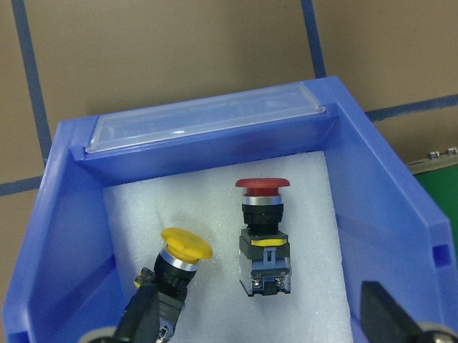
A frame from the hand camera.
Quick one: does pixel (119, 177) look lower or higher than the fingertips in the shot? higher
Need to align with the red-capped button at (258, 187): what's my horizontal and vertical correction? right: 0.2 in, up: 1.6 in
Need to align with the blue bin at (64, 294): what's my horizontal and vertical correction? left: 3.9 in, down: 0.3 in
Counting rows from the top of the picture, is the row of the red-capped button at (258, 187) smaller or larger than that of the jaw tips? smaller
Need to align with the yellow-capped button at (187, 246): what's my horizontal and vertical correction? left: 1.6 in, up: 0.1 in
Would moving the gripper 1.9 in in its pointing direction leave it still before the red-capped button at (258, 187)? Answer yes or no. yes
